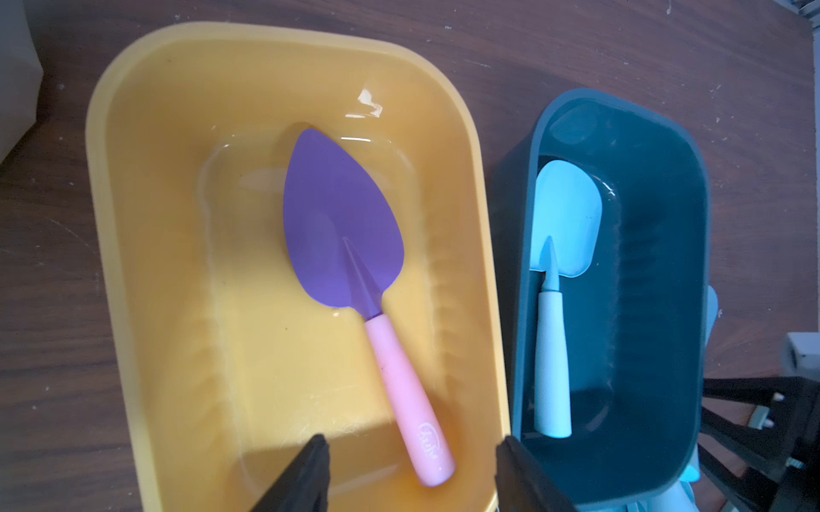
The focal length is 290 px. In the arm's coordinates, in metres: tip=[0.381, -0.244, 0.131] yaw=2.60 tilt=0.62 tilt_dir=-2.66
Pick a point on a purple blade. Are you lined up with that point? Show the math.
Purple blade: at (341, 221)
Spot straight below the gripper: (354, 354)
Error right in the picture ≈ -0.011 m
Error up in the picture ≈ 0.082 m
Picture right, in the arm's axes = (cos(yaw), sin(yaw)) = (cos(2.60), sin(2.60)) = (-0.857, 0.516)
Picture up, in the arm's axes = (-sin(yaw), cos(yaw)) = (-0.516, -0.857)
Move = error right × picture right + error up × picture up = -0.011 × (-0.857, 0.516) + 0.082 × (-0.516, -0.857) = (-0.033, -0.076) m
Goal = tip + move = (0.381, -0.244) + (-0.033, -0.076) = (0.348, -0.320) m
Length of the move = √((-0.033)² + (-0.076)²) = 0.083 m
Lined up (within 0.02 m)? 0.083 ≥ 0.02, so no
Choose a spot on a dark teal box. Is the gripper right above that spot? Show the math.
Dark teal box: at (700, 221)
Spot straight below the gripper: (354, 354)
Error right in the picture ≈ 0.245 m
Error up in the picture ≈ 0.088 m
Picture right, in the arm's axes = (cos(yaw), sin(yaw)) = (cos(2.60), sin(2.60)) = (-0.857, 0.516)
Picture up, in the arm's axes = (-sin(yaw), cos(yaw)) = (-0.516, -0.857)
Move = error right × picture right + error up × picture up = 0.245 × (-0.857, 0.516) + 0.088 × (-0.516, -0.857) = (-0.255, 0.051) m
Goal = tip + move = (0.381, -0.244) + (-0.255, 0.051) = (0.126, -0.193) m
Length of the move = √((-0.255)² + 0.051²) = 0.260 m
Lined up (within 0.02 m)? 0.260 ≥ 0.02, so no
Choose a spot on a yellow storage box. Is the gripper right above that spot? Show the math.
Yellow storage box: at (101, 177)
Spot straight below the gripper: (354, 354)
Error right in the picture ≈ -0.103 m
Error up in the picture ≈ 0.082 m
Picture right, in the arm's axes = (cos(yaw), sin(yaw)) = (cos(2.60), sin(2.60)) = (-0.857, 0.516)
Picture up, in the arm's axes = (-sin(yaw), cos(yaw)) = (-0.516, -0.857)
Move = error right × picture right + error up × picture up = -0.103 × (-0.857, 0.516) + 0.082 × (-0.516, -0.857) = (0.046, -0.123) m
Goal = tip + move = (0.381, -0.244) + (0.046, -0.123) = (0.427, -0.367) m
Length of the move = √(0.046² + (-0.123)²) = 0.131 m
Lined up (within 0.02 m)? 0.131 ≥ 0.02, so no
